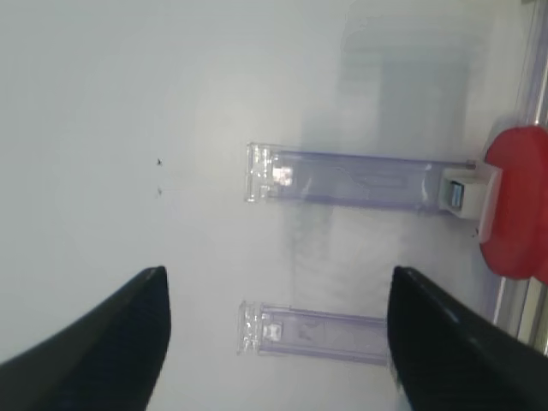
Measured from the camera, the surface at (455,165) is 270 mm away.
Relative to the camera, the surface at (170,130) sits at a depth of 288 mm.
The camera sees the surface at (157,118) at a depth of 287 mm.
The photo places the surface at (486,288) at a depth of 286 mm.
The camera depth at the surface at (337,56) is 266 mm.
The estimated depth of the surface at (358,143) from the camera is 275 mm.
